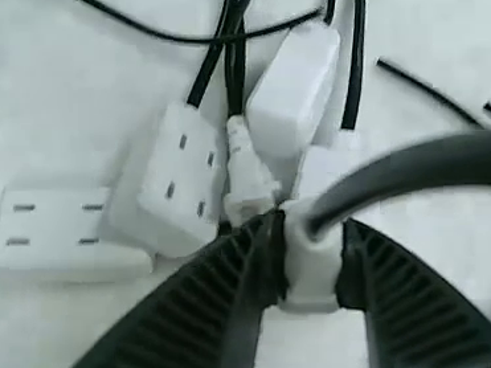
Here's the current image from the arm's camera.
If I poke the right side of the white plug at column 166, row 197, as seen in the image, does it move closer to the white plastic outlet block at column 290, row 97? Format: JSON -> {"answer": "no"}
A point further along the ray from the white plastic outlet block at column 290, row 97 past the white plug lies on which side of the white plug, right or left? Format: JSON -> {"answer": "left"}
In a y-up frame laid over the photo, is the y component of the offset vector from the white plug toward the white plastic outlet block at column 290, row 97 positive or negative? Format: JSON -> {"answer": "positive"}
